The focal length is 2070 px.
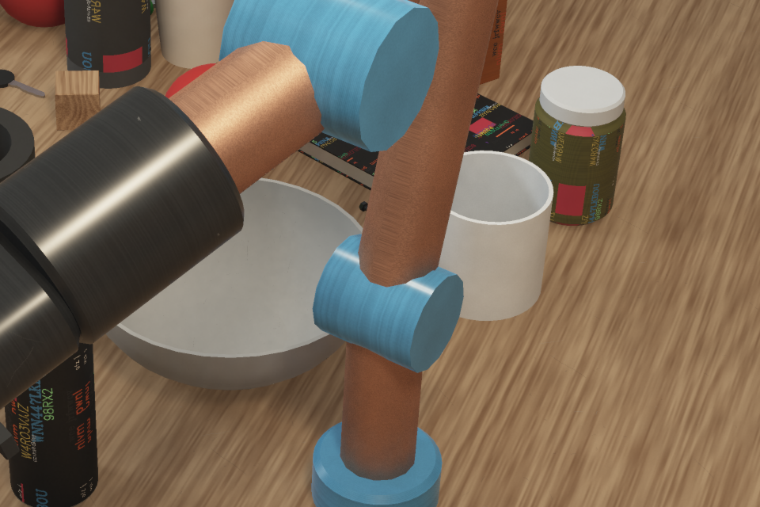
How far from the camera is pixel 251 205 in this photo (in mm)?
1428

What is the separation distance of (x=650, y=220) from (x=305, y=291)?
0.275 m

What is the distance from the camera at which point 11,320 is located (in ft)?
2.421

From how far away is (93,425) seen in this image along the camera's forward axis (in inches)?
48.35

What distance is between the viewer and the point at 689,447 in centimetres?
132.4

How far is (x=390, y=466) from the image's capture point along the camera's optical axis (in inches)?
48.37

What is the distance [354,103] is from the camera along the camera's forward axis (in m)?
0.781

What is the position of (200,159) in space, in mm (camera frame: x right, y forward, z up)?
(-66, 760, 34)

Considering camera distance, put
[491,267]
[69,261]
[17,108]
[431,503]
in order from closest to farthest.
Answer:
[69,261], [431,503], [491,267], [17,108]

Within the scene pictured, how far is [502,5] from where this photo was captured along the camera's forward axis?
5.294 ft

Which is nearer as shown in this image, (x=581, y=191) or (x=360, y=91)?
(x=360, y=91)

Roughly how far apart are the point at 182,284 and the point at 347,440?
0.778ft

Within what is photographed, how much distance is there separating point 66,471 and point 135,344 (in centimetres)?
10.0

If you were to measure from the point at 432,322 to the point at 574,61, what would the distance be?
574 millimetres

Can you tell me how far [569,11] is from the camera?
5.733 ft

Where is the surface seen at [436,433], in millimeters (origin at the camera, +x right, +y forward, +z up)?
(36, 1321, -115)

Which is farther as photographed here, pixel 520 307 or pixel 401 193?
pixel 520 307
